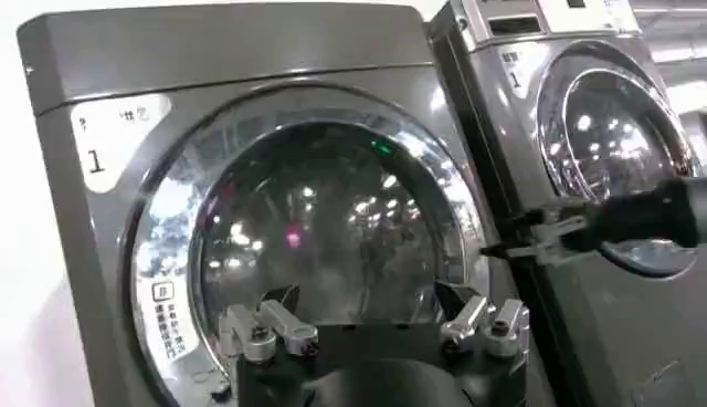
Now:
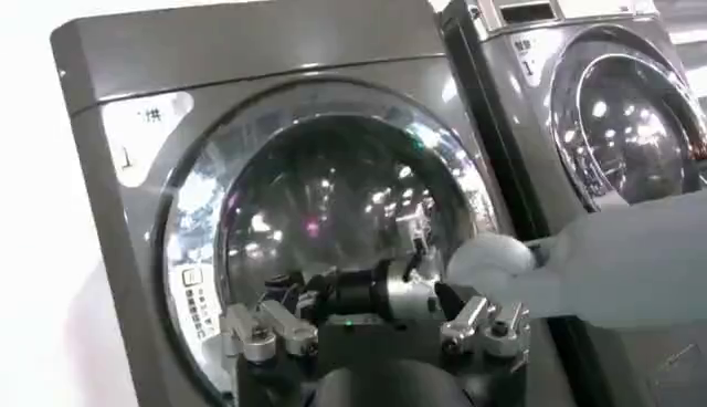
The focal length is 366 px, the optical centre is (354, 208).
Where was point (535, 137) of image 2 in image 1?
[521, 149]
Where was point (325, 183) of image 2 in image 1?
[308, 191]
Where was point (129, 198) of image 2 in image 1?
[97, 204]
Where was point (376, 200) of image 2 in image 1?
[360, 210]
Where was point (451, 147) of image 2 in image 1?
[437, 157]
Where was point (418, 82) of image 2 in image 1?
[405, 90]
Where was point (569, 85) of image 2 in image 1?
[555, 98]
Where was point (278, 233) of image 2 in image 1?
[258, 244]
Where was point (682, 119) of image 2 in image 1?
[663, 135]
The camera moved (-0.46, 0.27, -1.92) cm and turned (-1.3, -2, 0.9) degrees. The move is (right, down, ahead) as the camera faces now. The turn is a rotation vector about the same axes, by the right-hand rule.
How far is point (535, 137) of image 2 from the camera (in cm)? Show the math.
In image 1: (521, 149)
Lens distortion: small
Without the rotation = (521, 149) rotated by (1.3, 2, -0.9) degrees = (536, 137)
Parallax in x = 536 − 535 = 1 px, too small to triangulate
Depth ≈ 77.1 cm
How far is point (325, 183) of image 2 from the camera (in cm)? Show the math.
In image 1: (308, 191)
Lens distortion: small
Without the rotation = (308, 191) rotated by (1.3, 2, -0.9) degrees = (321, 183)
Parallax in x = 321 − 325 = -4 px, too small to triangulate
Depth ≈ 60.7 cm
